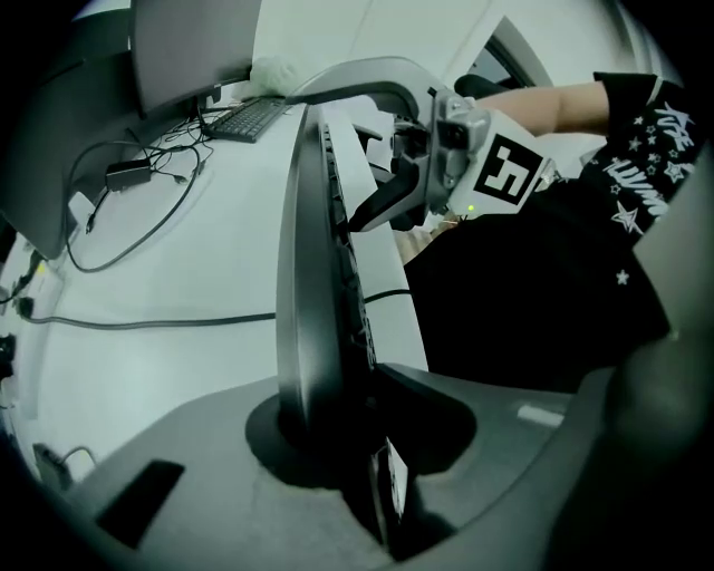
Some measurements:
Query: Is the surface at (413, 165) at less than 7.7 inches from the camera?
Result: Yes.
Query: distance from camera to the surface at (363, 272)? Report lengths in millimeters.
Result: 219
